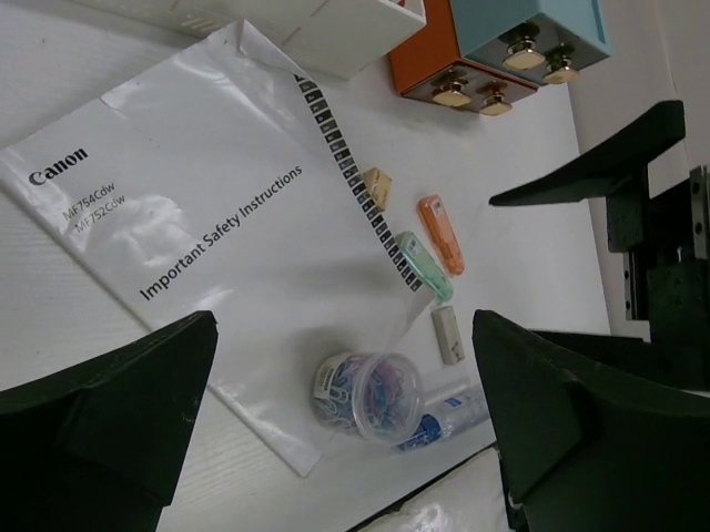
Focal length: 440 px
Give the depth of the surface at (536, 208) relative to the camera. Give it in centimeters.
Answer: 59.6 centimeters
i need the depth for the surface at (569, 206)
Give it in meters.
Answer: 0.677 meters
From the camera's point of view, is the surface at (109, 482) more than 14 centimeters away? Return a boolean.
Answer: false
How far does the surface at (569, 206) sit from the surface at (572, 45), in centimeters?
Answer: 34.1 centimeters
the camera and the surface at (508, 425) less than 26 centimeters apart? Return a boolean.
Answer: true
